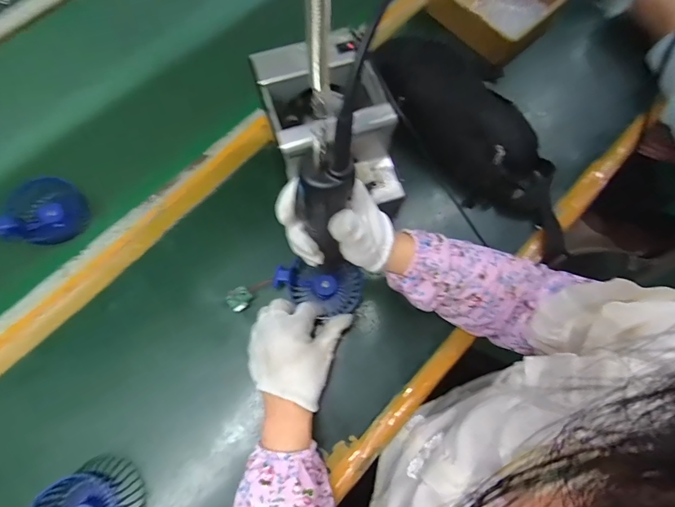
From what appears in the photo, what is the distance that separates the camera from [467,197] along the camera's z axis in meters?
0.48

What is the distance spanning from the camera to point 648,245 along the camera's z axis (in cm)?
80.9

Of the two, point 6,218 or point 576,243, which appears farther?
point 576,243

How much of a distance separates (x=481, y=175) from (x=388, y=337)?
0.762 feet

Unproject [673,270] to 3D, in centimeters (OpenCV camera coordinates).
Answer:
(86.6, 4.3, 95.5)

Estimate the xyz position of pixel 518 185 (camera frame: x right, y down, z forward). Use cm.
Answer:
(23.5, -8.8, 47.9)

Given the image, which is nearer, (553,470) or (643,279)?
(553,470)

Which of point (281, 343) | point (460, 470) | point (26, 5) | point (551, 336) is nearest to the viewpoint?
point (460, 470)

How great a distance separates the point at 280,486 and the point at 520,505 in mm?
210

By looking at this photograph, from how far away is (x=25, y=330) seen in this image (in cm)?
44.4

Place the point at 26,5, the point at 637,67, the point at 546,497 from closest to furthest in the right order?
1. the point at 546,497
2. the point at 637,67
3. the point at 26,5

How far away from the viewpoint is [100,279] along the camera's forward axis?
1.542ft

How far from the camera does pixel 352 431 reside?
1.383 feet

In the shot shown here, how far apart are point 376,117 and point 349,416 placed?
329 millimetres

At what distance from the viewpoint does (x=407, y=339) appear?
1.480 ft

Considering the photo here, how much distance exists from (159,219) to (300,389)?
0.962ft

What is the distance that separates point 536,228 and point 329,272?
283 millimetres

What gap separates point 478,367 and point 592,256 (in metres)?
0.60

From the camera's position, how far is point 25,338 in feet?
1.45

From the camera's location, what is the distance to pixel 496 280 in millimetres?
369

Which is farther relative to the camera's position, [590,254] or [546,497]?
[590,254]

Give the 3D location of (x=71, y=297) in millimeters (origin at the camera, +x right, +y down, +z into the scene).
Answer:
(-331, 55, 461)

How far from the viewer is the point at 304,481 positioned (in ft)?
1.17
